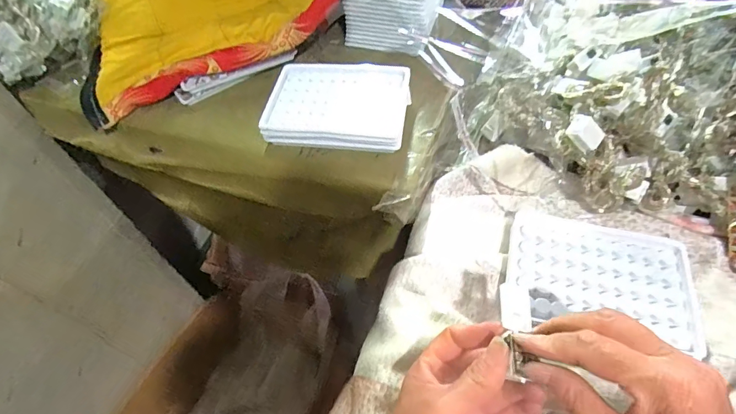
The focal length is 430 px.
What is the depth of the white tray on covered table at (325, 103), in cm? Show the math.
Endpoints: (267, 100), (406, 110)
Actual size ≈ 13.8 cm
Size in the image = √((406 − 267)² + (110 − 100)²) = 139 px
Depth = focal length × actual size ÷ size in the image = 430 × 13.8 ÷ 139 = 42.7 cm
